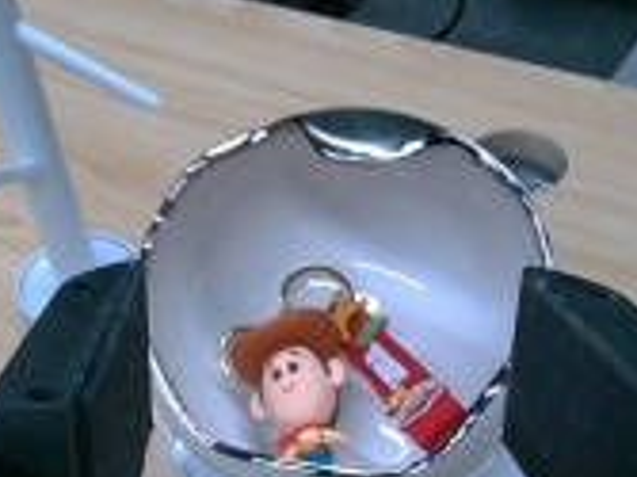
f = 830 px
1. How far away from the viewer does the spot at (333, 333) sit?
298 millimetres
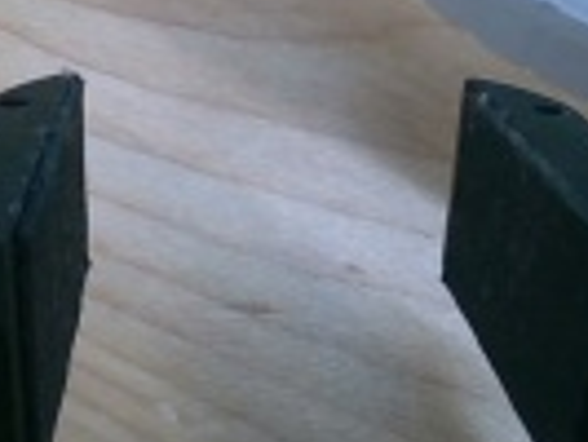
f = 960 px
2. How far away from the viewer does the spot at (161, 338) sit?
126 millimetres
